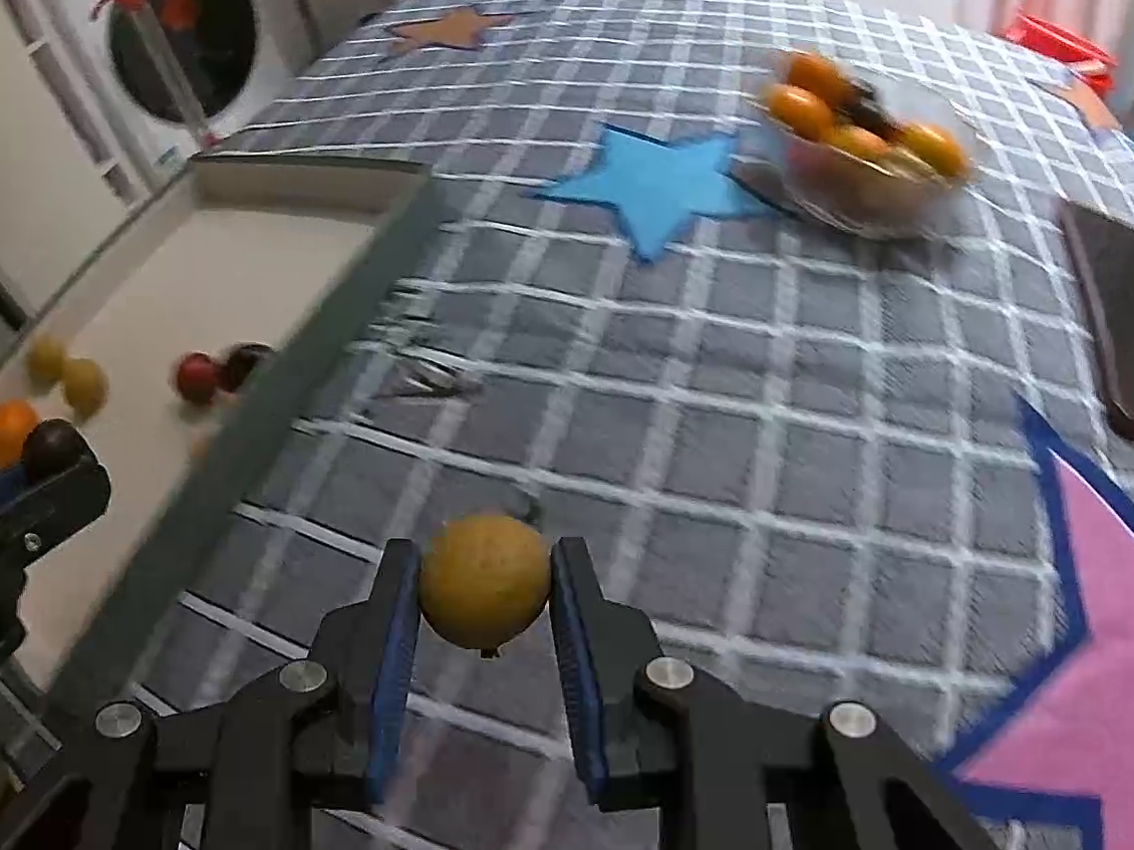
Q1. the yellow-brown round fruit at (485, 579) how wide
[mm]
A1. 24 mm

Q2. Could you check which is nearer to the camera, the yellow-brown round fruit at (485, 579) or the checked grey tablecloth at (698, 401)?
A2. the yellow-brown round fruit

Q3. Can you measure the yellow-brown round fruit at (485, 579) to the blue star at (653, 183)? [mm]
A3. 256 mm

